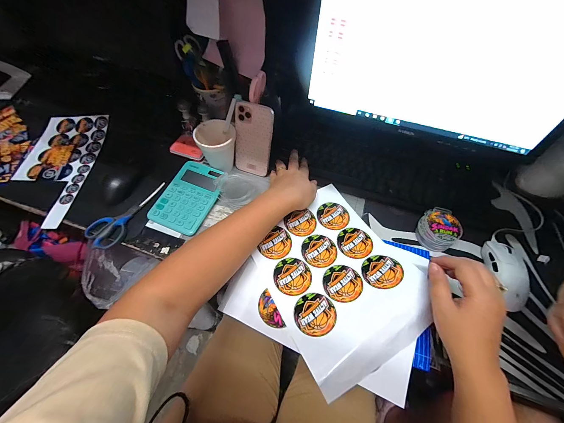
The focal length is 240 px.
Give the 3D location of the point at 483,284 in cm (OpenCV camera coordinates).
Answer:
(23.3, 8.4, 28.1)

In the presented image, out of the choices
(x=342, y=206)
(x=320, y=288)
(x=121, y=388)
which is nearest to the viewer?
(x=121, y=388)

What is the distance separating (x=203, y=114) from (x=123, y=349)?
18.62 inches

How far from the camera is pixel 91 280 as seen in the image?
0.562 m

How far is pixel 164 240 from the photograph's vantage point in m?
0.443

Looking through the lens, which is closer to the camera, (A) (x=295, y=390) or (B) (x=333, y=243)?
(B) (x=333, y=243)

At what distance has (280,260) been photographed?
393mm

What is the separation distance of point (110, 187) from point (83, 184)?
0.263 ft

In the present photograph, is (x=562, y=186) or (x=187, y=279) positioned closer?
(x=187, y=279)

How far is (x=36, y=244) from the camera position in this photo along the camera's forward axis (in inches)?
34.61

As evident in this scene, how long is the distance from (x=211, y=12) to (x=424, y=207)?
0.525m

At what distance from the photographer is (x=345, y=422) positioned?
43.0 cm

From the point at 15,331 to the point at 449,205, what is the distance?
1.141m

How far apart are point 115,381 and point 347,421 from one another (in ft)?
1.369

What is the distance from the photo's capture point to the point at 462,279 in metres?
0.290

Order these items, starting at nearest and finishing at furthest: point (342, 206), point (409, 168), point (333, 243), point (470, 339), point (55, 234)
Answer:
1. point (470, 339)
2. point (333, 243)
3. point (342, 206)
4. point (409, 168)
5. point (55, 234)

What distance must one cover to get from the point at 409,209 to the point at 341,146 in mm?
190

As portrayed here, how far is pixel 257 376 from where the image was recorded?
48.7 cm

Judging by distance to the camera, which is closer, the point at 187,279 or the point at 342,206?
the point at 187,279

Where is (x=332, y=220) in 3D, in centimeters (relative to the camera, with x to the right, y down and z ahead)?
(9.2, 1.7, 44.4)

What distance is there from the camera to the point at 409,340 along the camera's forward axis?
334mm

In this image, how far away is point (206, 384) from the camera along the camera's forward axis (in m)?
0.460

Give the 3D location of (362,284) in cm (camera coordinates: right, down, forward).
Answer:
(12.2, 11.1, 36.9)
